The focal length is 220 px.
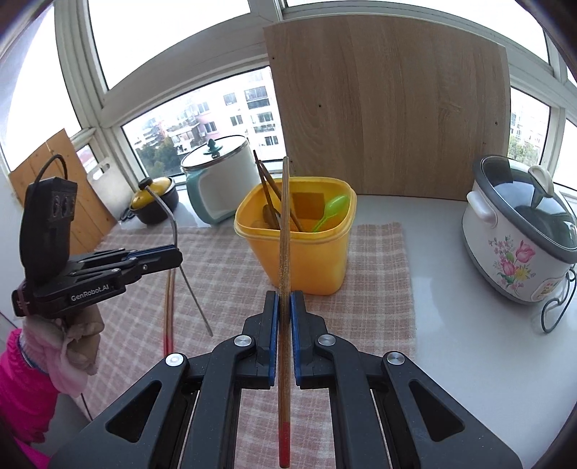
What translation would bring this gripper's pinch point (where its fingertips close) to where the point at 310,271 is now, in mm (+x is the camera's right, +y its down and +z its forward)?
(32, 3, 147)

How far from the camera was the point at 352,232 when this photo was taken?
402 mm

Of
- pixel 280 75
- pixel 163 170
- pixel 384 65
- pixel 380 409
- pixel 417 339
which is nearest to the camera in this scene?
pixel 380 409

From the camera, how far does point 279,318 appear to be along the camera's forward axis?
11.5cm

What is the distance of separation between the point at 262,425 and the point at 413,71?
0.63m

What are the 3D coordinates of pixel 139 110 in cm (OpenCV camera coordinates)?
(-47.6, -42.4, 51.7)

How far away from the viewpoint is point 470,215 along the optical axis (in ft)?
0.91

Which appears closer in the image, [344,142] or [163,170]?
[344,142]

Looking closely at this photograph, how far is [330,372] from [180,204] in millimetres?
674

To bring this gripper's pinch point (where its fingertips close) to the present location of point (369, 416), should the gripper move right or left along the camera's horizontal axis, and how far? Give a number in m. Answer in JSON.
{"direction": "right", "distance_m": 0.022}

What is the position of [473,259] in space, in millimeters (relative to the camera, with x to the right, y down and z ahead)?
(316, 34, 270)

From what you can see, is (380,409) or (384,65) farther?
(384,65)

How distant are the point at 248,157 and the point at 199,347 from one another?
40.0 centimetres

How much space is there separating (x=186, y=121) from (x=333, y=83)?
1.553 feet

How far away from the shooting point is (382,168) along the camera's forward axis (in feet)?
1.41

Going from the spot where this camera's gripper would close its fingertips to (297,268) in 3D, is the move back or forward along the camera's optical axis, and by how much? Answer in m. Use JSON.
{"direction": "forward", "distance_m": 0.149}

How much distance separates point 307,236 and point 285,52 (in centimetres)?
38.8

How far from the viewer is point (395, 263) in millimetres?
332

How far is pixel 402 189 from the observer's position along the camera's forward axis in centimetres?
44.6

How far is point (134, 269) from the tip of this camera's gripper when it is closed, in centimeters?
12.9

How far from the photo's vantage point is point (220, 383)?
57 mm

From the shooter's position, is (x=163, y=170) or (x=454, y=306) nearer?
(x=454, y=306)

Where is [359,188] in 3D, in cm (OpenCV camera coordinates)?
(17.0, -11.6, 47.8)

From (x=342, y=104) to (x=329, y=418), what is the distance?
51.6cm

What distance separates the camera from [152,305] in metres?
0.38

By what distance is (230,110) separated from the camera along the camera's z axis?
543 millimetres

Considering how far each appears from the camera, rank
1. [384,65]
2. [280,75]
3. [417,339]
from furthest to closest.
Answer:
[280,75] > [384,65] > [417,339]
